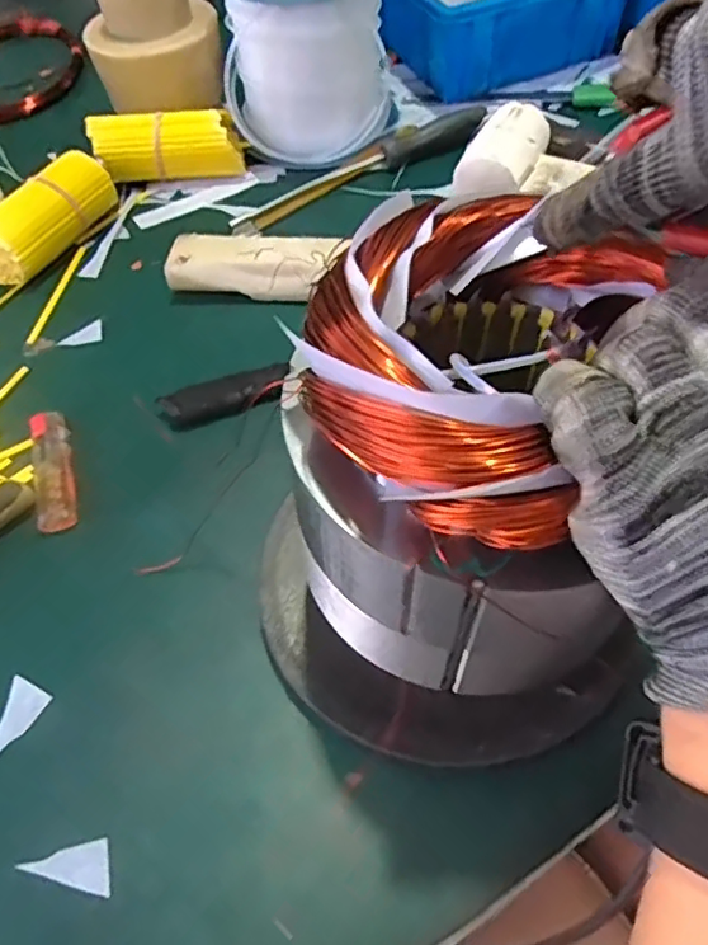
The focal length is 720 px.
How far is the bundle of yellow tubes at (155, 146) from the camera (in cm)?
62.3
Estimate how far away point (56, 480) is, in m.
0.45
